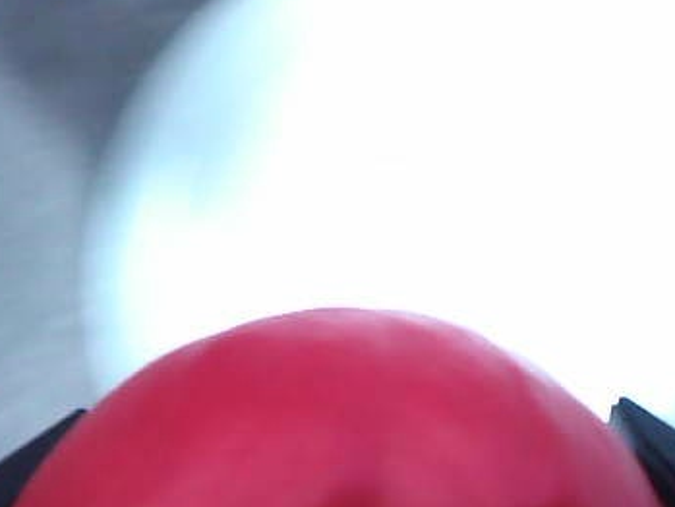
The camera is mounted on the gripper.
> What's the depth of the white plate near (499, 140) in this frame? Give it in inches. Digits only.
9.3
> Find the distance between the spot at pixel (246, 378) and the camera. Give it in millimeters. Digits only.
79
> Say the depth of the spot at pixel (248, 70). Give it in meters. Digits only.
0.225
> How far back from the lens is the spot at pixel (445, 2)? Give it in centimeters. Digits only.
22.6
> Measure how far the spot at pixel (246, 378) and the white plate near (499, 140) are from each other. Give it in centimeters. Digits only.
17.1
